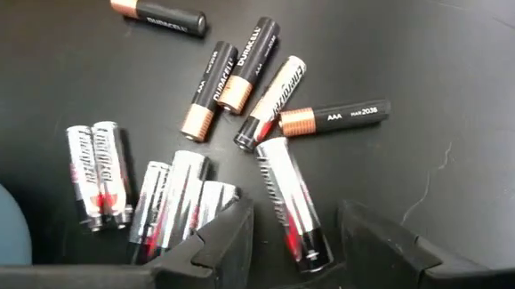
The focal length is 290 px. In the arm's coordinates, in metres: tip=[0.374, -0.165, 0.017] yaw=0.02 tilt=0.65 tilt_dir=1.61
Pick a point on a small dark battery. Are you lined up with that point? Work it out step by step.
Small dark battery: pixel (308, 120)
Going straight down, the gripper lands at: (296, 213)
Error right in the picture ≈ 0.006 m
Error up in the picture ≈ 0.035 m
Picture right, in the arm's axes = (cos(yaw), sin(yaw)) = (cos(0.02), sin(0.02)) = (1.000, 0.020)
Picture up, in the arm's axes = (-sin(yaw), cos(yaw)) = (-0.020, 1.000)
Move = error right × picture right + error up × picture up = 0.006 × (1.000, 0.020) + 0.035 × (-0.020, 1.000) = (0.005, 0.035) m
Goal = tip + move = (0.374, -0.165) + (0.005, 0.035) = (0.379, -0.130) m
Distance to move = √(0.005² + 0.035²) = 0.035 m
Lined up (within 0.02 m)? 0.035 ≥ 0.02, so no
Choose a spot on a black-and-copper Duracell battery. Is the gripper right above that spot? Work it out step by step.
Black-and-copper Duracell battery: pixel (241, 84)
Going straight down, the gripper lands at: (296, 213)
Error right in the picture ≈ -0.021 m
Error up in the picture ≈ 0.051 m
Picture right, in the arm's axes = (cos(yaw), sin(yaw)) = (cos(0.02), sin(0.02)) = (1.000, 0.020)
Picture up, in the arm's axes = (-sin(yaw), cos(yaw)) = (-0.020, 1.000)
Move = error right × picture right + error up × picture up = -0.021 × (1.000, 0.020) + 0.051 × (-0.020, 1.000) = (-0.022, 0.051) m
Goal = tip + move = (0.374, -0.165) + (-0.022, 0.051) = (0.352, -0.114) m
Distance to move = √((-0.022)² + 0.051²) = 0.056 m
Lined up (within 0.02 m)? 0.056 ≥ 0.02, so no
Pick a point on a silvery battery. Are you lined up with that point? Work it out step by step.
Silvery battery: pixel (78, 132)
Going straight down, the gripper lands at: (296, 213)
Error right in the picture ≈ -0.090 m
Error up in the picture ≈ 0.034 m
Picture right, in the arm's axes = (cos(yaw), sin(yaw)) = (cos(0.02), sin(0.02)) = (1.000, 0.020)
Picture up, in the arm's axes = (-sin(yaw), cos(yaw)) = (-0.020, 1.000)
Move = error right × picture right + error up × picture up = -0.090 × (1.000, 0.020) + 0.034 × (-0.020, 1.000) = (-0.091, 0.032) m
Goal = tip + move = (0.374, -0.165) + (-0.091, 0.032) = (0.283, -0.133) m
Distance to move = √((-0.091)² + 0.032²) = 0.096 m
Lined up (within 0.02 m)? 0.096 ≥ 0.02, so no
